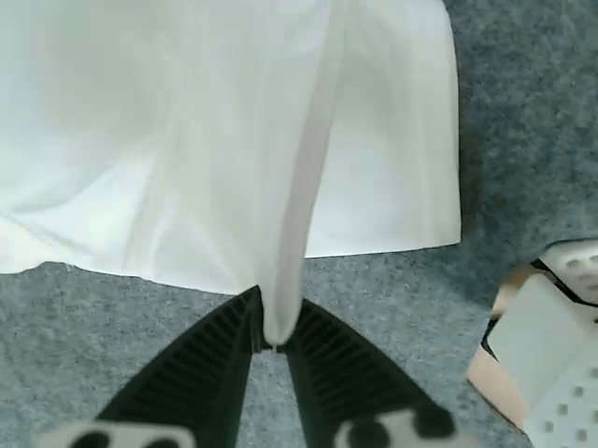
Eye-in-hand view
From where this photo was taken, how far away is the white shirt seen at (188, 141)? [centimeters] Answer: The range from the camera to the white shirt seen at (188, 141) is 18 cm.
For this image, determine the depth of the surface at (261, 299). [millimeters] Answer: The camera is separated from the surface at (261, 299) by 125 mm.
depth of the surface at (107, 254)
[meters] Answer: The camera sees the surface at (107, 254) at a depth of 0.20 m.
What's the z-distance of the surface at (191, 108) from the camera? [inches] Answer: The distance from the camera to the surface at (191, 108) is 7 in.
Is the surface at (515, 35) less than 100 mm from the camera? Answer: No.
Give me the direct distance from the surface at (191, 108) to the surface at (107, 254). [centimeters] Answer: Straight-line distance, the surface at (191, 108) to the surface at (107, 254): 8 cm.
